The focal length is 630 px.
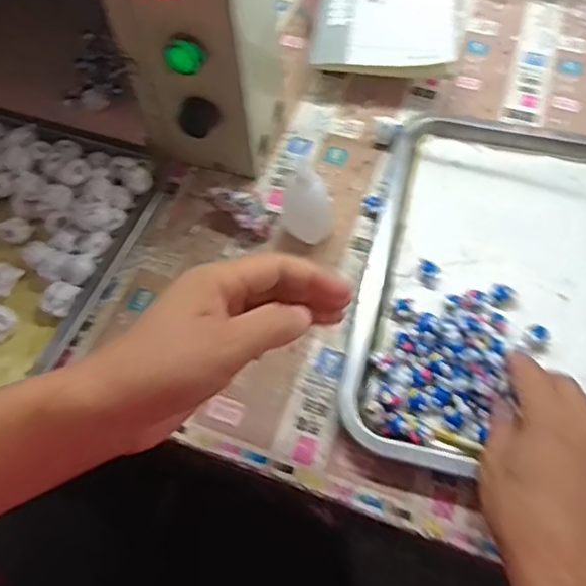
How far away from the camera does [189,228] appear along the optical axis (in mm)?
540

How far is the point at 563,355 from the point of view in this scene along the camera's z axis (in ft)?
1.554

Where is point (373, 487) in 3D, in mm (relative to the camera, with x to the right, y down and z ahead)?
(53, 123, 442)

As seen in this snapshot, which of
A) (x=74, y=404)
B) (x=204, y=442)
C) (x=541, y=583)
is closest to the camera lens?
(x=74, y=404)

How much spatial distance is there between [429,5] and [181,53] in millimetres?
303

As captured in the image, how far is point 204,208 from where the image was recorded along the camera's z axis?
0.544m

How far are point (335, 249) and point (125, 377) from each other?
0.261m

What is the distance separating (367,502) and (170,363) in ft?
0.646

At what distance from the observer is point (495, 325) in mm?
484

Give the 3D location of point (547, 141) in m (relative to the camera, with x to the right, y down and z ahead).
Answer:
(0.233, -0.139, 0.553)

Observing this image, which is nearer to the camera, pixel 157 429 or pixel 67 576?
pixel 157 429

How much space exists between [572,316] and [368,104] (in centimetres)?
26.8

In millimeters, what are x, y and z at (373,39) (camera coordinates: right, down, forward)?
(79, -248, 583)

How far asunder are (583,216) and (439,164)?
128 millimetres

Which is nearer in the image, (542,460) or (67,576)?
(542,460)

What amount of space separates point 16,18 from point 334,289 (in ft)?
1.937

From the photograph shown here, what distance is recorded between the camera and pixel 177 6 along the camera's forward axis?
1.321 ft

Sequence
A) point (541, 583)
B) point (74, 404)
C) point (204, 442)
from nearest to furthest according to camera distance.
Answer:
point (74, 404) < point (541, 583) < point (204, 442)

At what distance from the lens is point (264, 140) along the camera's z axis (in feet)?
1.789

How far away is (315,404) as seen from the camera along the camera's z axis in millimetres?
469

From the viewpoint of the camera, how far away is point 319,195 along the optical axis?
0.492m

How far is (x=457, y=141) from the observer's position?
0.557m

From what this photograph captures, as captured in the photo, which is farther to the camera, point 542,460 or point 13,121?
point 13,121
